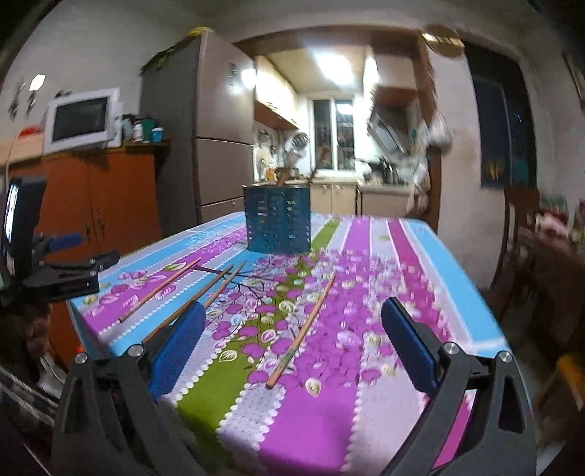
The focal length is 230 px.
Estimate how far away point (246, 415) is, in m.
0.14
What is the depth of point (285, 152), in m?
3.60
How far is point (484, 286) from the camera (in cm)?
136.4
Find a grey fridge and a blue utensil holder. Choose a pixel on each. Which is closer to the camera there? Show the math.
Grey fridge: pixel (196, 93), depth ~ 88.4 cm
Blue utensil holder: pixel (277, 212), depth ~ 44.4 cm
Compare the depths: 44.4 < 88.4
Closer: blue utensil holder
